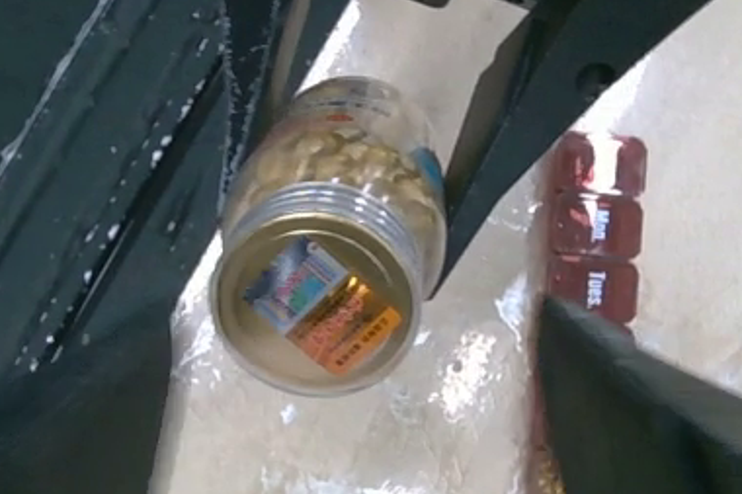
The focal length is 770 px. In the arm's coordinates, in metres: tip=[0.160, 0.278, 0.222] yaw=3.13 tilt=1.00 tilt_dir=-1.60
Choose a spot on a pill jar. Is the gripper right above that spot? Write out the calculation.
Pill jar: pixel (332, 217)
Spot straight below the gripper: (355, 313)
Error right in the picture ≈ -0.004 m
Error up in the picture ≈ 0.017 m
Picture right, in the arm's axes = (cos(yaw), sin(yaw)) = (cos(3.13), sin(3.13)) = (-1.000, 0.012)
Picture up, in the arm's axes = (-sin(yaw), cos(yaw)) = (-0.012, -1.000)
Move = error right * picture right + error up * picture up = -0.004 * (-1.000, 0.012) + 0.017 * (-0.012, -1.000) = (0.004, -0.017) m
New position = tip + move = (0.160, 0.278) + (0.004, -0.017) = (0.164, 0.261) m
Distance to move = sqrt(0.004^2 + (-0.017)^2) = 0.017 m
Lined up (within 0.02 m)? 0.017 < 0.02, so yes
